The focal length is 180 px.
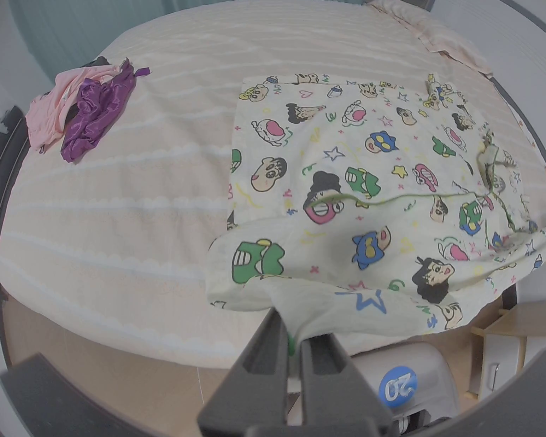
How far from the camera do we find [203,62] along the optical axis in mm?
321

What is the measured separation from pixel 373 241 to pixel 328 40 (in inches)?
20.48

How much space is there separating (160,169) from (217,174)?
90 mm

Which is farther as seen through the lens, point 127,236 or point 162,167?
point 162,167

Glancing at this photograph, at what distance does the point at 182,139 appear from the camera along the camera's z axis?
24.2 cm

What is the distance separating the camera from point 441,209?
177 mm

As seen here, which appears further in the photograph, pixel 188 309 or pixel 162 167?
pixel 162 167

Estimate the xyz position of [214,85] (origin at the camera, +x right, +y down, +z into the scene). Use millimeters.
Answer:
(-112, -239, 283)

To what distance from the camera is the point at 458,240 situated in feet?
0.533

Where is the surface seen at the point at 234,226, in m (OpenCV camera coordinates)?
(-0.040, 0.008, 0.191)

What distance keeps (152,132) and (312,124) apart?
25.6cm

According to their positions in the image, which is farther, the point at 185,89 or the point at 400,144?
the point at 185,89

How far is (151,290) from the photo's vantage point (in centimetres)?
18.1

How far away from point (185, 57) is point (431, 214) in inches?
23.58

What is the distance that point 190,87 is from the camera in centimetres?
28.9

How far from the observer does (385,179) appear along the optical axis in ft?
0.645

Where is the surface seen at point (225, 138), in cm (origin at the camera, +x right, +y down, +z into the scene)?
(-6.7, -10.8, 23.6)

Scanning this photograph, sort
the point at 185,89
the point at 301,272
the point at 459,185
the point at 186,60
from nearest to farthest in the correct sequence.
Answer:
the point at 301,272
the point at 459,185
the point at 185,89
the point at 186,60

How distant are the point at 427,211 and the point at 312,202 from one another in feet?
0.477

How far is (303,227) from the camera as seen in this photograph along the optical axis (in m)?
0.173

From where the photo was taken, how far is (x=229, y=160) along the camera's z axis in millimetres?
223

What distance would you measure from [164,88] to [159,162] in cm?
20.3

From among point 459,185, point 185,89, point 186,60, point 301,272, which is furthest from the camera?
point 186,60
